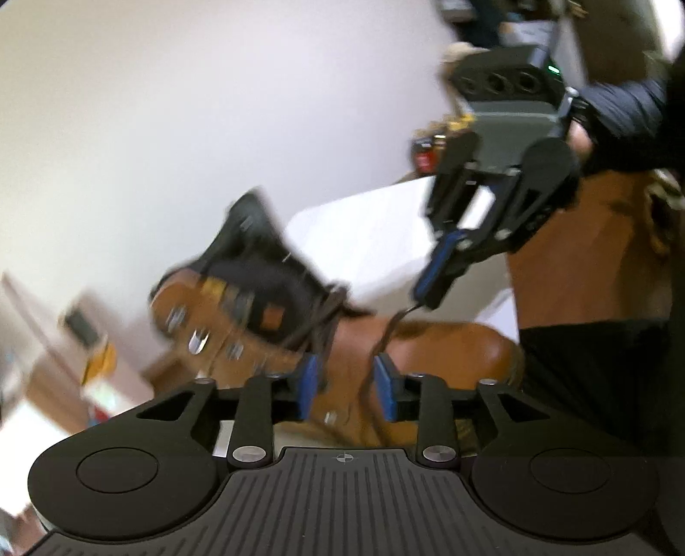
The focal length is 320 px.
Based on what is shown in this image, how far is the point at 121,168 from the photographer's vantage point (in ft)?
4.222

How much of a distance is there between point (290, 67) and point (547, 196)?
1854 mm

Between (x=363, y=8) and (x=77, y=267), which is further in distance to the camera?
(x=363, y=8)

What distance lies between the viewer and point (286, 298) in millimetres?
247

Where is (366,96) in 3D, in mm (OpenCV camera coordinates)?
(150, -1165, 1847)

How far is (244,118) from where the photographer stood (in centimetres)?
154.1

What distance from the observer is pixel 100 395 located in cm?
120.8

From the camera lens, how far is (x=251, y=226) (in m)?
0.252

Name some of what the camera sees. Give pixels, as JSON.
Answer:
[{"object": "dark sleeve", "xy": [623, 119]}]

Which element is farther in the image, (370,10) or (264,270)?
(370,10)

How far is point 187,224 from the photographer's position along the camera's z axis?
5.183 ft

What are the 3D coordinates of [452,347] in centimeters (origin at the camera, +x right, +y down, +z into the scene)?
(7.4, 4.6, 20.6)

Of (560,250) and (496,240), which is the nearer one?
(496,240)

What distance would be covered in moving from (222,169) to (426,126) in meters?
1.497

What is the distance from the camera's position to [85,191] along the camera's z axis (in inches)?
47.72

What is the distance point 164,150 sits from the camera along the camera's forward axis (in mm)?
1380

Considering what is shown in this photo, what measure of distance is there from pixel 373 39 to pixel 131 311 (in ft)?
7.363

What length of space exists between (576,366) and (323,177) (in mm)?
1771
